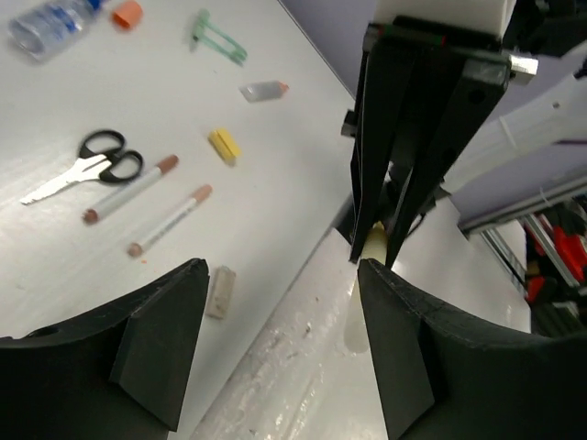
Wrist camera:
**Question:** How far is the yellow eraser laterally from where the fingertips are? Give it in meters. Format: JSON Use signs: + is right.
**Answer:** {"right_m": -0.091}

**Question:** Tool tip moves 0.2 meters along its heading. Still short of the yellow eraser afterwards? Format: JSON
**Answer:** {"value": true}

